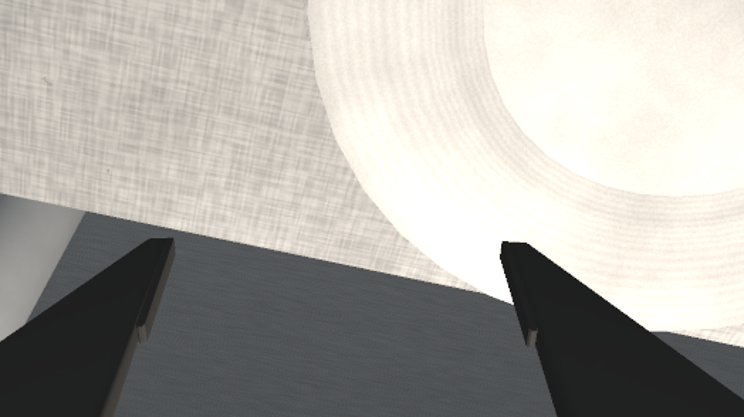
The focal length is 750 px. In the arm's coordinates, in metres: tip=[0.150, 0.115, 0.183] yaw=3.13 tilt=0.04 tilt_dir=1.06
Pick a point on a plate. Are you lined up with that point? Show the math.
Plate: at (641, 37)
Spot straight below the gripper: (346, 29)
Offset right in the image ≈ 0.096 m
Offset up in the image ≈ -0.005 m
Image right, in the arm's axes = (cos(yaw), sin(yaw)) = (cos(3.13), sin(3.13)) = (-1.000, 0.012)
Image up, in the arm's axes = (-sin(yaw), cos(yaw)) = (-0.012, -1.000)
Move = offset right × image right + offset up × image up = 0.096 × (-1.000, 0.012) + (-0.005) × (-0.012, -1.000) = (-0.096, 0.006) m
New position = tip + move = (0.150, 0.115) + (-0.096, 0.006) = (0.054, 0.121) m
Distance to move = √((-0.096)² + 0.006²) = 0.096 m
Lined up (within 0.02 m)? 0.096 ≥ 0.02, so no
